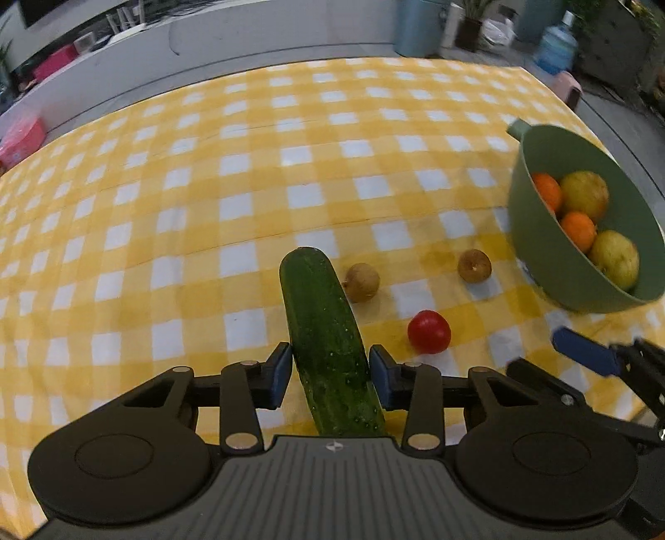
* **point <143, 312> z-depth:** 21.4 centimetres
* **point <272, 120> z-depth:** 32.2 centimetres
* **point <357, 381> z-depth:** 13.5 centimetres
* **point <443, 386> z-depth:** 9.2 centimetres
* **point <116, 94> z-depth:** 109.7 centimetres
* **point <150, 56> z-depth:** 101.0 centimetres
